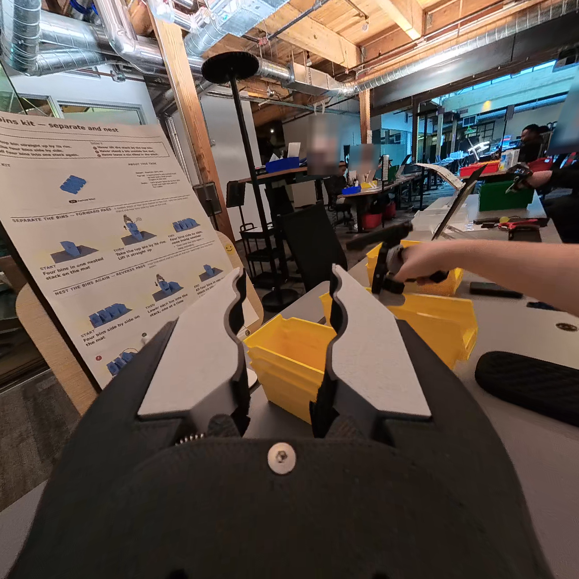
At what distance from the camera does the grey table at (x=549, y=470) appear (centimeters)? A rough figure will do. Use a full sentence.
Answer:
In camera coordinates, the grey table at (x=549, y=470) has a depth of 32 centimeters.
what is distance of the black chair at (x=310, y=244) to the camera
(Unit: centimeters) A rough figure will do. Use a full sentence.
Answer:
From the viewpoint of this photo, the black chair at (x=310, y=244) is 122 centimeters away.
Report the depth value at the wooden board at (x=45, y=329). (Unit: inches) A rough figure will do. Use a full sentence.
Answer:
From where the picture was taken, the wooden board at (x=45, y=329) is about 12 inches away.
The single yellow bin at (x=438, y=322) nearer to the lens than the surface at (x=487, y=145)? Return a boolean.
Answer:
true
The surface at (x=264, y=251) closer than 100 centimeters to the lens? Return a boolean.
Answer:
false
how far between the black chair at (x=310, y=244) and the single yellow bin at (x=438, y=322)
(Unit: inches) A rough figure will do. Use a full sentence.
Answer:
Measured in 3D, the distance from the black chair at (x=310, y=244) to the single yellow bin at (x=438, y=322) is 34 inches.
